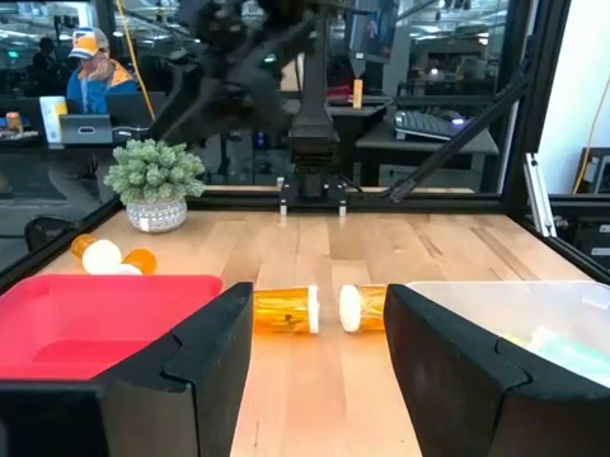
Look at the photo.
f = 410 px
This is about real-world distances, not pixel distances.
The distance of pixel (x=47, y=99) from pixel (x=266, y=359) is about 2.00 m.
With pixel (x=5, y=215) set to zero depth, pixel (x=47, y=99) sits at -1.34 m.
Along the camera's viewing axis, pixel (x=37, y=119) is 2.02 m out.
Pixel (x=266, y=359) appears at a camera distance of 0.37 m.
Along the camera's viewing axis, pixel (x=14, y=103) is 2.19 m out.
